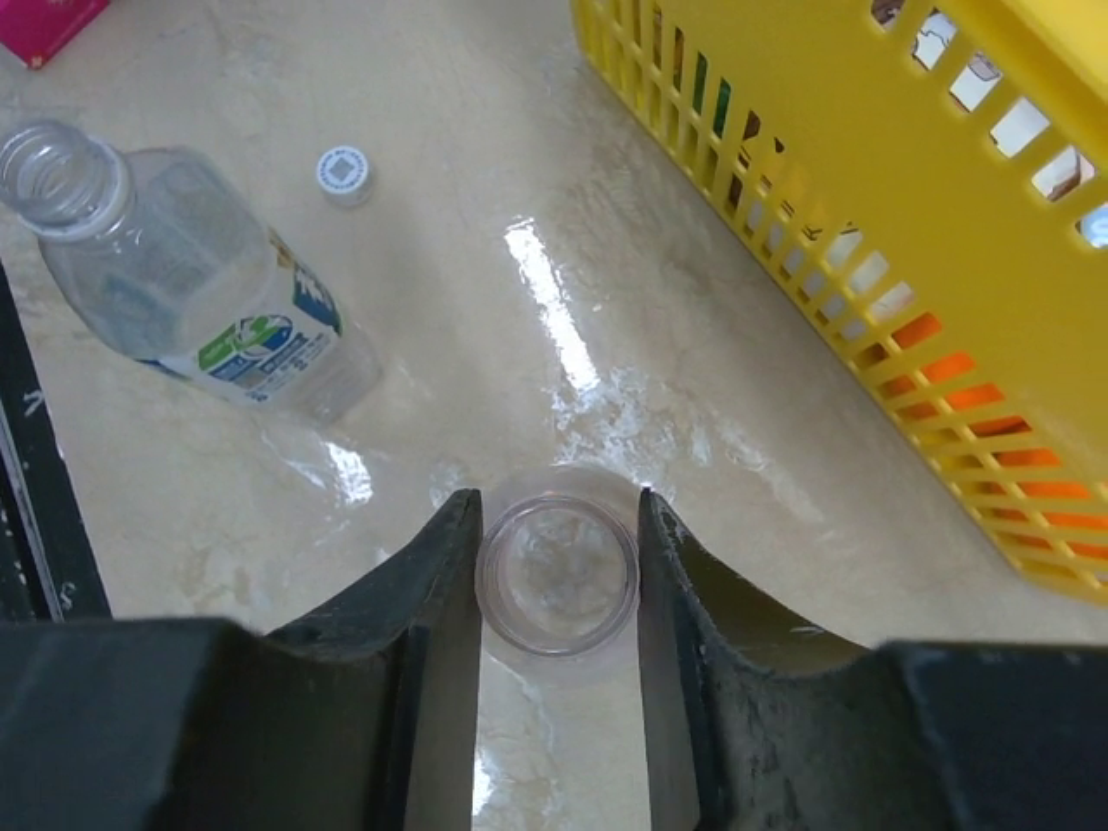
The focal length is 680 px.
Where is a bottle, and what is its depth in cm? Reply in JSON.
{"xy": [156, 250], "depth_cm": 20.0}
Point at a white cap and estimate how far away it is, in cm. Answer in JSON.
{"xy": [343, 173], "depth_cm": 37.4}
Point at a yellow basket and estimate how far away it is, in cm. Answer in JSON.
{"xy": [953, 281], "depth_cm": 22.2}
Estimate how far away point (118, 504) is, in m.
0.35
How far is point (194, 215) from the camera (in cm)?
20.8
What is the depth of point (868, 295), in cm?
27.7
